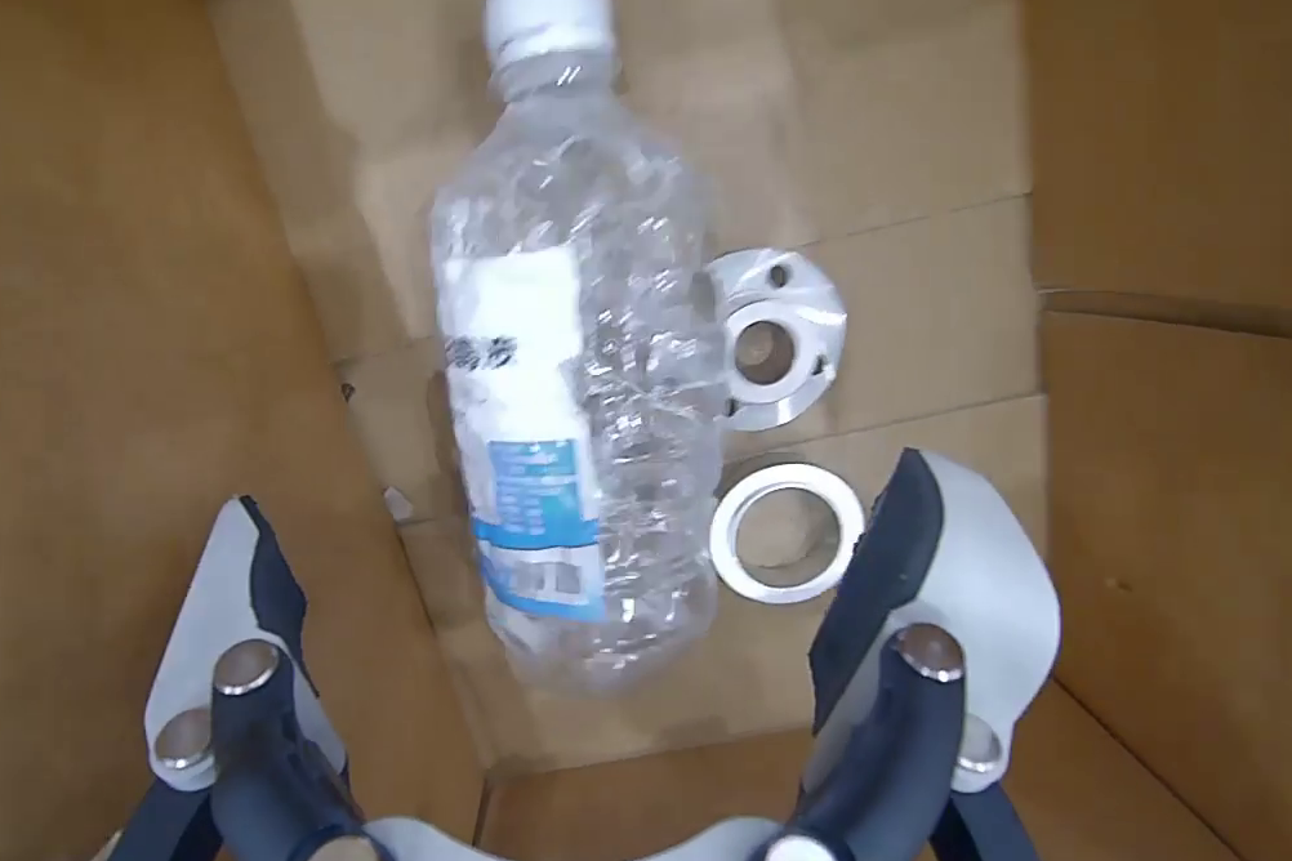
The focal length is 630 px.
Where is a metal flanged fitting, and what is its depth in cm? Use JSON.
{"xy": [783, 311], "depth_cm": 19.7}
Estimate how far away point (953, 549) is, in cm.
7.9
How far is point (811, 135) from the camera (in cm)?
19.1
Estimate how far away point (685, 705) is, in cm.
25.0
